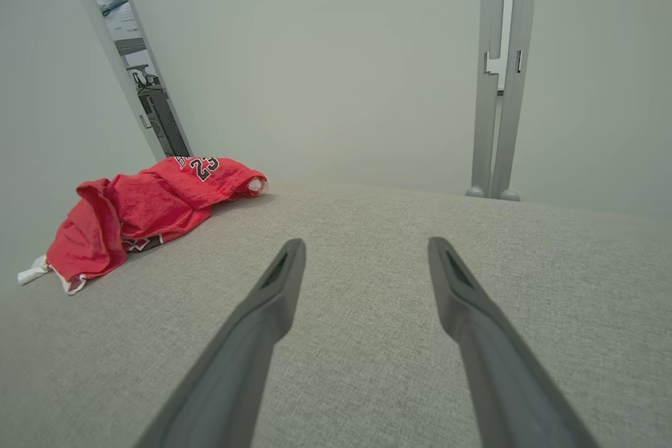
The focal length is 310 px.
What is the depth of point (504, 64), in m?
0.524
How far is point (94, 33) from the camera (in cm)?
67.4
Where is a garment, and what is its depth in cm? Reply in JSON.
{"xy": [136, 212], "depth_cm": 34.7}
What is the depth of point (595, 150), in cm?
51.9
